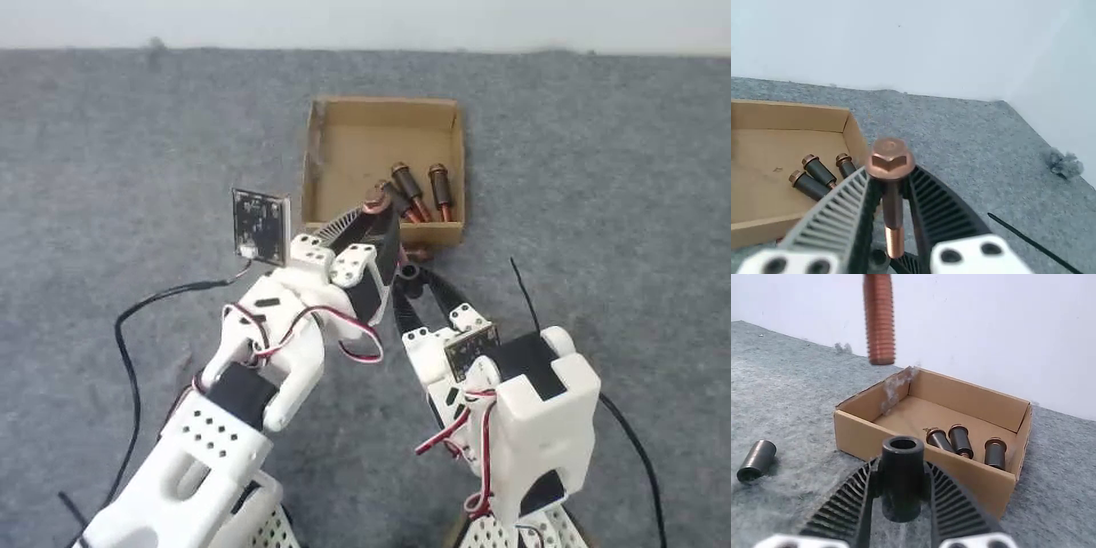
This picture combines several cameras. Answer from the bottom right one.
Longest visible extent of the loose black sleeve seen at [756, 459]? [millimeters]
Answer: ~39 millimeters
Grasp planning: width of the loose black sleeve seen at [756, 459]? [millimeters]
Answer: ~22 millimeters
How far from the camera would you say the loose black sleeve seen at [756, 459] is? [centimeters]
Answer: ~21.9 centimeters
